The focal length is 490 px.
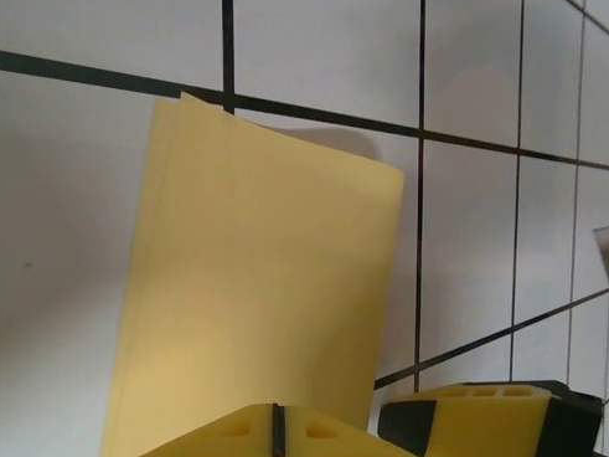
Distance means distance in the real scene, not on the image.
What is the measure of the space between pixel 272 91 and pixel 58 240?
0.077 meters

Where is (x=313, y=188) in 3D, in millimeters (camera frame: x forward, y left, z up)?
(164, -3, 13)

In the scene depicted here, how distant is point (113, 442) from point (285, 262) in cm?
7.1

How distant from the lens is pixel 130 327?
11.8 cm

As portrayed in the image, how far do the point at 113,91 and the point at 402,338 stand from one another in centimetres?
14.7

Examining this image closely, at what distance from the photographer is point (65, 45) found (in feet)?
0.349

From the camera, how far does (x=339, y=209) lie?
0.569ft

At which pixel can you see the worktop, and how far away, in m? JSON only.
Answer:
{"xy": [26, 199], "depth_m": 0.101}

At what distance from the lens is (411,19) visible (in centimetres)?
20.2

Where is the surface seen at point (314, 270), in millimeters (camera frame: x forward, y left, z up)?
(166, -3, -14)

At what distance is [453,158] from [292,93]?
0.338ft

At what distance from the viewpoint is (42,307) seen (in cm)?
10.4

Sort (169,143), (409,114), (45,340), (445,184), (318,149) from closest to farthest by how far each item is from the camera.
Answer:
1. (45,340)
2. (169,143)
3. (318,149)
4. (409,114)
5. (445,184)

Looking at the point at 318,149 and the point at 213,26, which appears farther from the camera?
the point at 318,149

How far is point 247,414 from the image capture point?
3.30 inches

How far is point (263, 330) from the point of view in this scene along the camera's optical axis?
15.0cm

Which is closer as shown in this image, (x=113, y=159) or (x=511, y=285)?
(x=113, y=159)

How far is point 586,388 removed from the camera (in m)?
0.393
